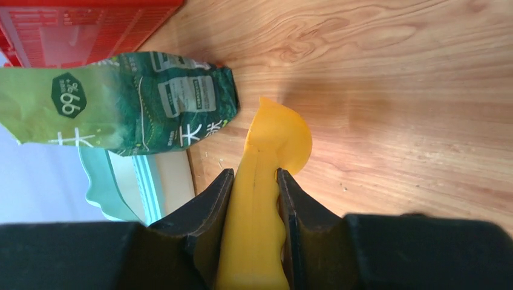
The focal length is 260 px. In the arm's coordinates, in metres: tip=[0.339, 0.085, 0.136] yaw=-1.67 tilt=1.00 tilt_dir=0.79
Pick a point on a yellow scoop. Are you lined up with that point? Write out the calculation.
Yellow scoop: pixel (278, 139)
Spot straight below the gripper: (360, 134)
Error right in the picture ≈ -0.011 m
Error up in the picture ≈ 0.011 m
Picture right, in the arm's axes = (cos(yaw), sin(yaw)) = (cos(-1.67), sin(-1.67)) = (-0.099, -0.995)
Picture up, in the arm's axes = (-sin(yaw), cos(yaw)) = (0.995, -0.099)
Move = error right · picture right + error up · picture up = -0.011 · (-0.099, -0.995) + 0.011 · (0.995, -0.099) = (0.012, 0.010) m
Target = tip + move = (0.339, 0.085) + (0.012, 0.010) = (0.351, 0.095) m
Length of the move = √(0.012² + 0.010²) = 0.016 m
Lined up (within 0.02 m)? 0.016 < 0.02, so yes
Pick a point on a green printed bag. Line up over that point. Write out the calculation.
Green printed bag: pixel (138, 104)
Spot straight below the gripper: (360, 134)
Error right in the picture ≈ -0.195 m
Error up in the picture ≈ 0.018 m
Picture right, in the arm's axes = (cos(yaw), sin(yaw)) = (cos(-1.67), sin(-1.67)) = (-0.099, -0.995)
Picture up, in the arm's axes = (-sin(yaw), cos(yaw)) = (0.995, -0.099)
Move = error right · picture right + error up · picture up = -0.195 · (-0.099, -0.995) + 0.018 · (0.995, -0.099) = (0.037, 0.192) m
Target = tip + move = (0.339, 0.085) + (0.037, 0.192) = (0.376, 0.277) m
Length of the move = √(0.037² + 0.192²) = 0.196 m
Lined up already (within 0.02 m)? 0.196 ≥ 0.02, so no
